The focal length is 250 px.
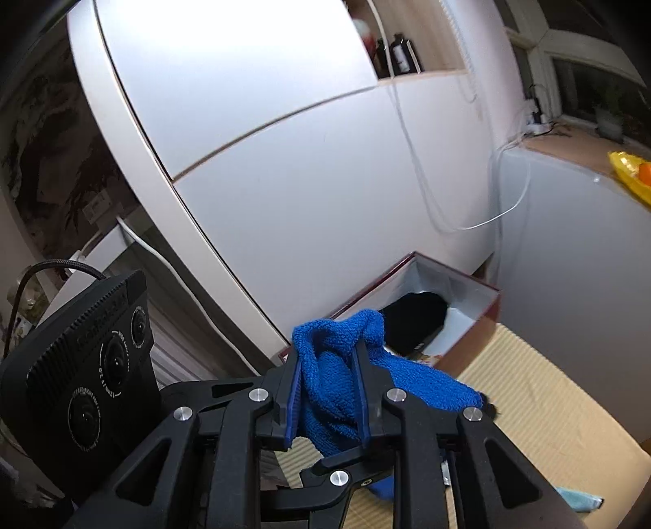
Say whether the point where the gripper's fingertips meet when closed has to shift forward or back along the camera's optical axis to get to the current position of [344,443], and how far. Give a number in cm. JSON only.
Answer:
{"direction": "back", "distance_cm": 3.0}

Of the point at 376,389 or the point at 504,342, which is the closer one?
the point at 376,389

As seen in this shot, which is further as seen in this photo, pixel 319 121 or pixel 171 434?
pixel 319 121

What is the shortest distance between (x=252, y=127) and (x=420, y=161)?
271mm

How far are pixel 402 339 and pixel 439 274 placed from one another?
132 mm

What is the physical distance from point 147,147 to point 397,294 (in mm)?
448

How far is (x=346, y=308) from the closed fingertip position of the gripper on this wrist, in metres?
0.28

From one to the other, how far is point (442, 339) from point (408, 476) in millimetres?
388

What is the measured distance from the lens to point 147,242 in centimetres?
26.6

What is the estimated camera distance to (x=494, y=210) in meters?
0.53

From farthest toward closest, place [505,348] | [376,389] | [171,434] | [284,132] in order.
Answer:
[505,348], [284,132], [376,389], [171,434]

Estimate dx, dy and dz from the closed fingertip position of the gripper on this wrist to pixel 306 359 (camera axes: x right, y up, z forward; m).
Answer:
(-0.009, 0.005, -0.029)

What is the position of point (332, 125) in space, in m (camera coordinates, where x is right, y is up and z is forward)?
(0.007, 0.198, 0.276)

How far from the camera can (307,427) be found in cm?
10.2

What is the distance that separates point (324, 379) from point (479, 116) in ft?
1.90

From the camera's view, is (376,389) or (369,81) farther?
(369,81)

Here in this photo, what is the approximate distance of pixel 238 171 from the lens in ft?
0.83

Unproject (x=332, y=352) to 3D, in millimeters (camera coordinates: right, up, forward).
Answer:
(3, -31, 109)

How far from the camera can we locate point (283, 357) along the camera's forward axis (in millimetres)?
379

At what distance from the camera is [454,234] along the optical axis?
48.5cm

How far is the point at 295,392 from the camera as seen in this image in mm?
82

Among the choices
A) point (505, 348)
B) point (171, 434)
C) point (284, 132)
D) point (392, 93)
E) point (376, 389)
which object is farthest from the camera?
point (505, 348)

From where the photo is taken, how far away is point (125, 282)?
76 mm

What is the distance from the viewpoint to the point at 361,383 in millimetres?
84

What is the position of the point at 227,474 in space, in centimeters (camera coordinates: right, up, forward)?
(-2.4, -4.6, 4.3)

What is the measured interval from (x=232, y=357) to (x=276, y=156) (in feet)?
1.41

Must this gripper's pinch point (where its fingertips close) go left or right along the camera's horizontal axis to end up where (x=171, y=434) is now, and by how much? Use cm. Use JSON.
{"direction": "left", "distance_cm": 4.8}
